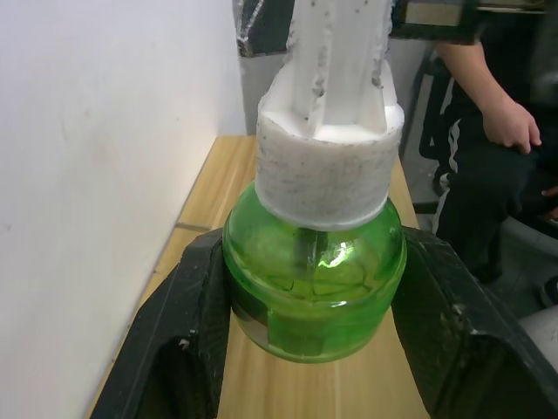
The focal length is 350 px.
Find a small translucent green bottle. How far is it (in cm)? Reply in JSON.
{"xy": [312, 291], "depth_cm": 6.6}
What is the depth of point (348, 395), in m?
0.260
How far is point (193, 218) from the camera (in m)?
0.434
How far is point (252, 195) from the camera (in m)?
0.072
